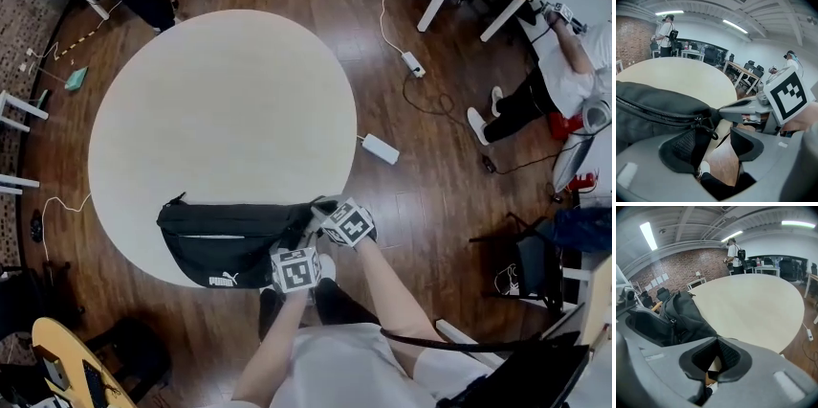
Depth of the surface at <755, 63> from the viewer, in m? 2.40 meters
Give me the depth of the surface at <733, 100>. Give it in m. 0.28 meters
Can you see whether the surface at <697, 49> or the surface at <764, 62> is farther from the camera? the surface at <697, 49>
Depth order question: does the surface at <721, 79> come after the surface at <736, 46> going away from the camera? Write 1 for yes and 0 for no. 0
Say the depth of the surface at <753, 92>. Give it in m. 2.50 meters
